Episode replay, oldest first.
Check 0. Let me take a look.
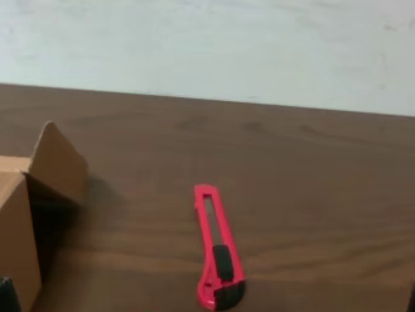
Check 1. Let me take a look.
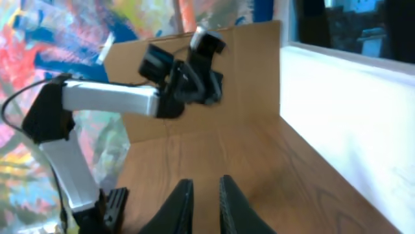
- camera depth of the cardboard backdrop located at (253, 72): 101.6 cm
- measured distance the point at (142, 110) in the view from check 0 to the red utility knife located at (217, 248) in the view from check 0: 28.8 cm
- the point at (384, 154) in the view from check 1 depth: 51.2 cm
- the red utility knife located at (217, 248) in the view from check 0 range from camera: 33.4 cm
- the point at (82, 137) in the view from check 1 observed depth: 107.0 cm
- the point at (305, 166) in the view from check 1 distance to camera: 75.6 cm
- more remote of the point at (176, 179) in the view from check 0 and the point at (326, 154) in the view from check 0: the point at (326, 154) in the view from check 0
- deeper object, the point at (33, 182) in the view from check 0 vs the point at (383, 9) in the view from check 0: the point at (383, 9) in the view from check 0
